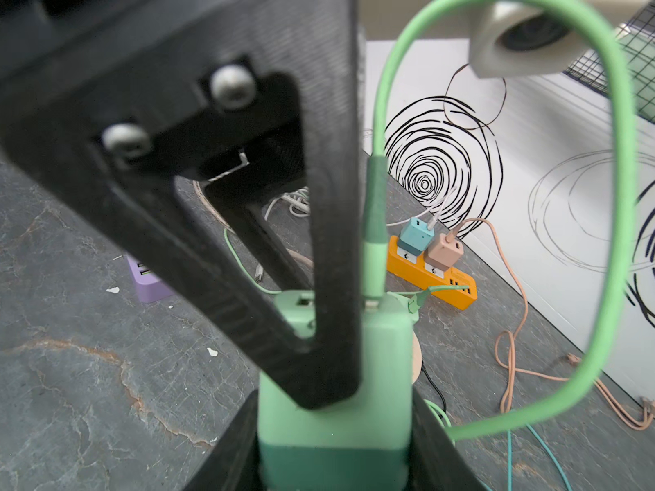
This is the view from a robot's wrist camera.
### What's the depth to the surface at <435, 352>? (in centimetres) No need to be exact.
About 37 cm.

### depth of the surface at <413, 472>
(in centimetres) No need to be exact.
7 cm.

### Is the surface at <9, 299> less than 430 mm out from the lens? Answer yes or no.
Yes.

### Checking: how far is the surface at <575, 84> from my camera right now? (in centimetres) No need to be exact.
The surface at <575, 84> sits about 44 cm away.

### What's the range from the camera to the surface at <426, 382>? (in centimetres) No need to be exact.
That's 34 cm.

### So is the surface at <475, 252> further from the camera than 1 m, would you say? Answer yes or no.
No.

